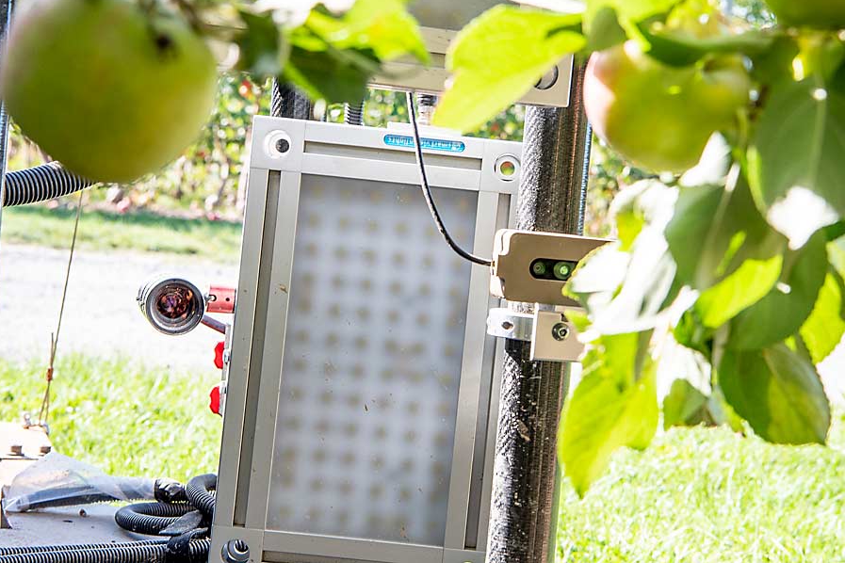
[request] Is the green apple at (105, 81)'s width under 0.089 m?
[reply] Yes.
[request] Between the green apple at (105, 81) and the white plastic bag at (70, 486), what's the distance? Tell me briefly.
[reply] The green apple at (105, 81) and the white plastic bag at (70, 486) are 1.3 m apart.
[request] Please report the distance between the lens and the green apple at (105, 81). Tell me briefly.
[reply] From the viewpoint of this photo, the green apple at (105, 81) is 0.6 m away.
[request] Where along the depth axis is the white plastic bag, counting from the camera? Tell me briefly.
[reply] From the lens, the white plastic bag is about 1.8 m away.
